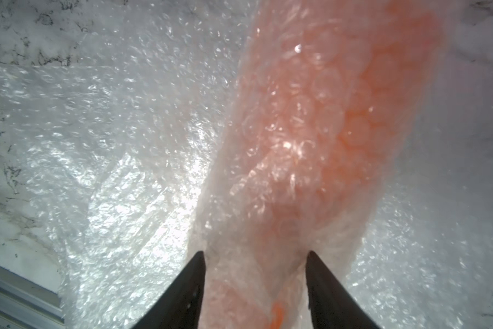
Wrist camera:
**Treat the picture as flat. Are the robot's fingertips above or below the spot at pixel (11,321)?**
Above

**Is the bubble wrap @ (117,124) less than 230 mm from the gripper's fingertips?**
Yep

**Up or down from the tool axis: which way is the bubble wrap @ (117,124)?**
Up

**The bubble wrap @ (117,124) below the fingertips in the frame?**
Nope

